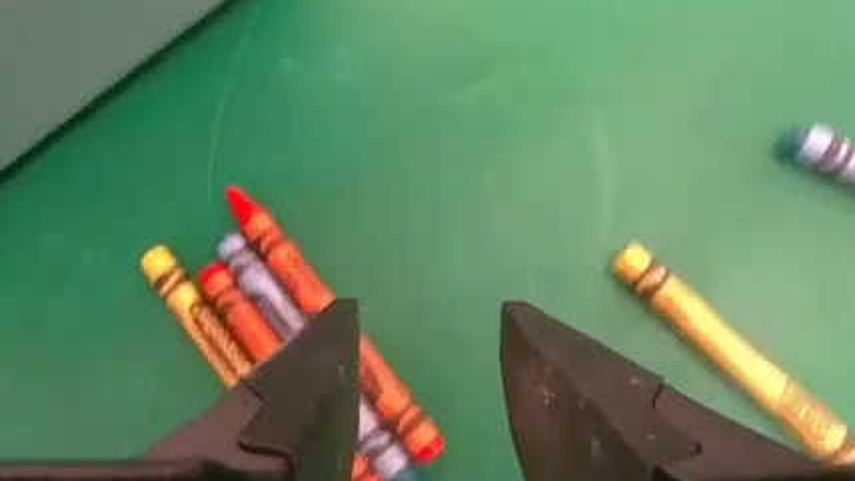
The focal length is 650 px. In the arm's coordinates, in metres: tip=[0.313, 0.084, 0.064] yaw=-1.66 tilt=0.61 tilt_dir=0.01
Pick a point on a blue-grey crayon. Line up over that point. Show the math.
Blue-grey crayon: at (382, 450)
Spot straight below the gripper: (428, 351)
Error right in the picture ≈ -0.013 m
Error up in the picture ≈ -0.025 m
Picture right, in the arm's axes = (cos(yaw), sin(yaw)) = (cos(-1.66), sin(-1.66)) = (-0.089, -0.996)
Picture up, in the arm's axes = (-sin(yaw), cos(yaw)) = (0.996, -0.089)
Move = error right · picture right + error up · picture up = -0.013 · (-0.089, -0.996) + (-0.025) · (0.996, -0.089) = (-0.024, 0.015) m
New position = tip + move = (0.313, 0.084) + (-0.024, 0.015) = (0.289, 0.099) m
Length of the move = √((-0.024)² + 0.015²) = 0.028 m
Lined up already (within 0.02 m)? 0.028 ≥ 0.02, so no
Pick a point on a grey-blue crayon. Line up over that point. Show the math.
Grey-blue crayon: at (818, 148)
Spot straight below the gripper: (428, 351)
Error right in the picture ≈ 0.105 m
Error up in the picture ≈ 0.053 m
Picture right, in the arm's axes = (cos(yaw), sin(yaw)) = (cos(-1.66), sin(-1.66)) = (-0.089, -0.996)
Picture up, in the arm's axes = (-sin(yaw), cos(yaw)) = (0.996, -0.089)
Move = error right · picture right + error up · picture up = 0.105 · (-0.089, -0.996) + 0.053 · (0.996, -0.089) = (0.043, -0.109) m
New position = tip + move = (0.313, 0.084) + (0.043, -0.109) = (0.356, -0.025) m
Length of the move = √(0.043² + (-0.109)²) = 0.117 m
Lined up already (within 0.02 m)? 0.117 ≥ 0.02, so no
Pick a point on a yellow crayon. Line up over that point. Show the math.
Yellow crayon: at (778, 392)
Spot straight below the gripper: (428, 351)
Error right in the picture ≈ 0.086 m
Error up in the picture ≈ -0.011 m
Picture right, in the arm's axes = (cos(yaw), sin(yaw)) = (cos(-1.66), sin(-1.66)) = (-0.089, -0.996)
Picture up, in the arm's axes = (-sin(yaw), cos(yaw)) = (0.996, -0.089)
Move = error right · picture right + error up · picture up = 0.086 · (-0.089, -0.996) + (-0.011) · (0.996, -0.089) = (-0.019, -0.085) m
New position = tip + move = (0.313, 0.084) + (-0.019, -0.085) = (0.294, -0.001) m
Length of the move = √((-0.019)² + (-0.085)²) = 0.087 m
Lined up already (within 0.02 m)? 0.087 ≥ 0.02, so no
